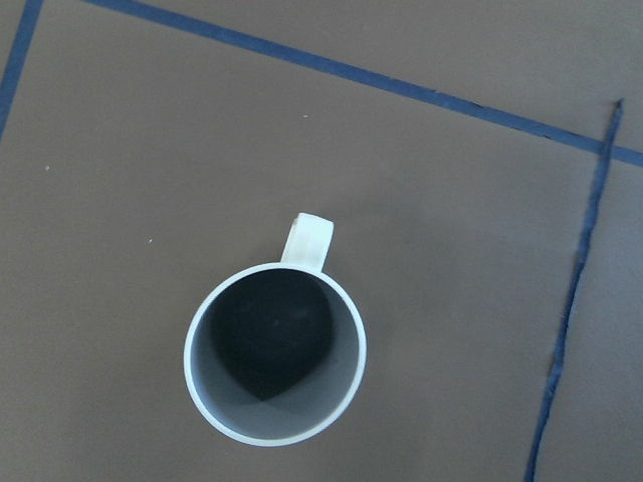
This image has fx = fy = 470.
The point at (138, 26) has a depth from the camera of 284 mm.
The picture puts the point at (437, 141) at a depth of 299 mm.
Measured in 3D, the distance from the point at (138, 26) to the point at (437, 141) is 198 mm.
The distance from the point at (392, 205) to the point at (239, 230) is 97 mm.
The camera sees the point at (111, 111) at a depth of 282 mm.
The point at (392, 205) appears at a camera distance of 297 mm.
